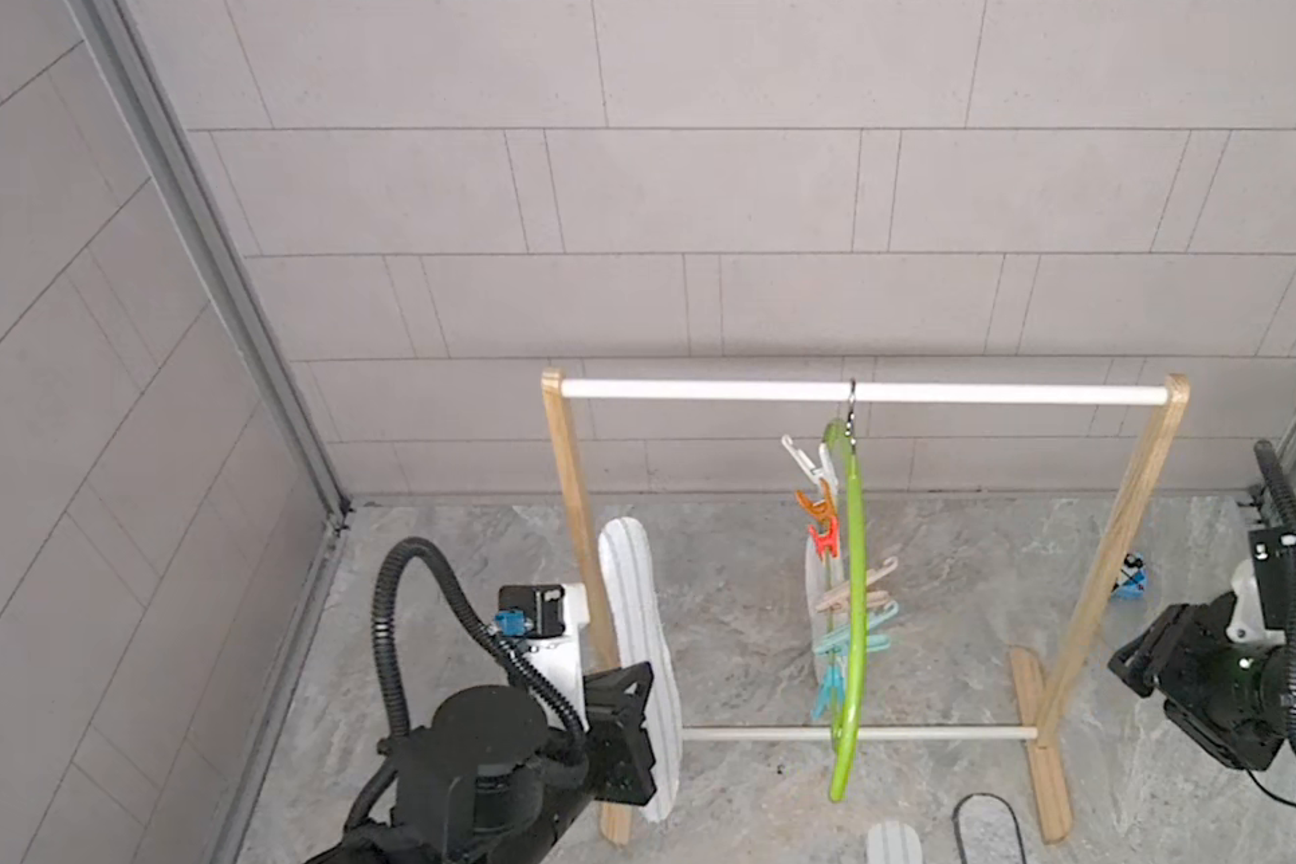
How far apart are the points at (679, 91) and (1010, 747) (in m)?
0.704
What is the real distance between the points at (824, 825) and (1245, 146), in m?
0.758
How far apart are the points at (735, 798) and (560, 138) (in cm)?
64.9
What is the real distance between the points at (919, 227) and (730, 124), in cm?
21.7
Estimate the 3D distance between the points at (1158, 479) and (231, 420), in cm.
92.9
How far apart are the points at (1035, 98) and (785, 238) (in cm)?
26.7
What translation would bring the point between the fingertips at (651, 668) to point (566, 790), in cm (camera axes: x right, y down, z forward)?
-3.4, 5.8, -12.0
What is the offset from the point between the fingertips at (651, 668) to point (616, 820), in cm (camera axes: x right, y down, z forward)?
-6.3, 16.8, 25.8
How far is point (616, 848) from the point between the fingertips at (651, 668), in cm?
31.5
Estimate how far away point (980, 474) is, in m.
1.248
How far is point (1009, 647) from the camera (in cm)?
108.5
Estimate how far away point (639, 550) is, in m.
0.663
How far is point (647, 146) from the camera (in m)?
0.932
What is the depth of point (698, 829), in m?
0.945
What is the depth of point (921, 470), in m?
1.241
